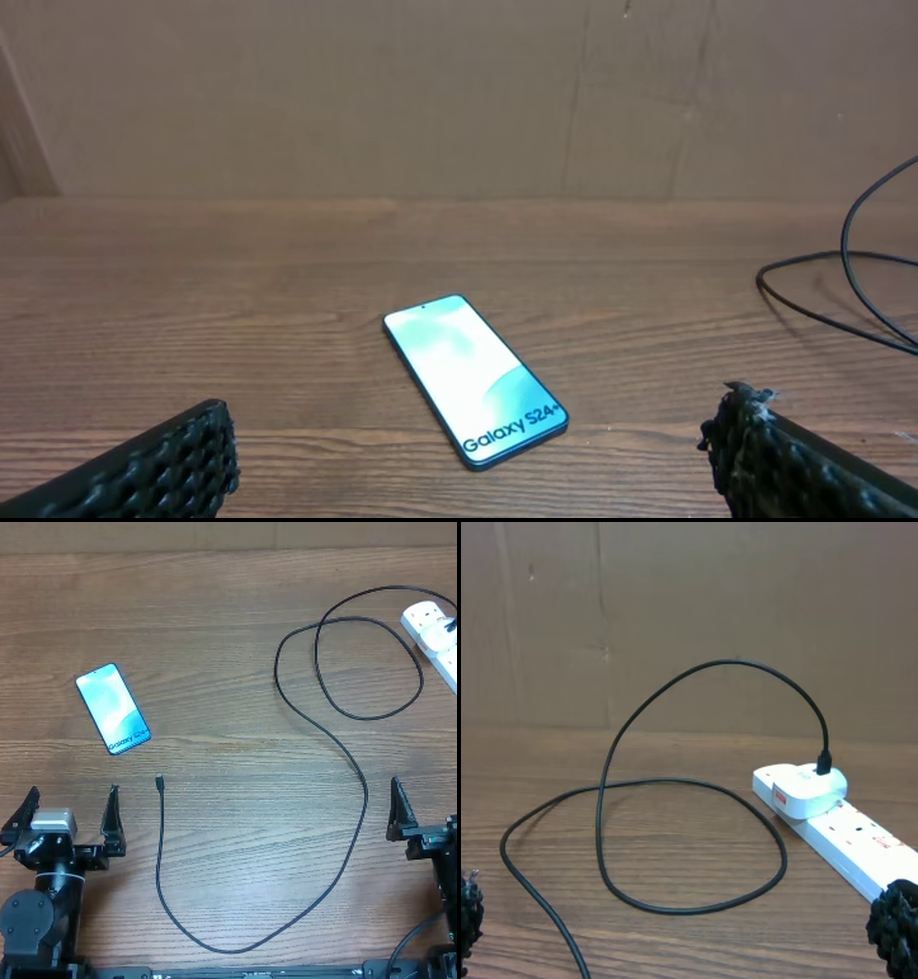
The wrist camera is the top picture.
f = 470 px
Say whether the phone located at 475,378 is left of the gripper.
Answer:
no
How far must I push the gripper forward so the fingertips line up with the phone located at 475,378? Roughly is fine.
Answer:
Roughly 19 centimeters ahead of the tips.
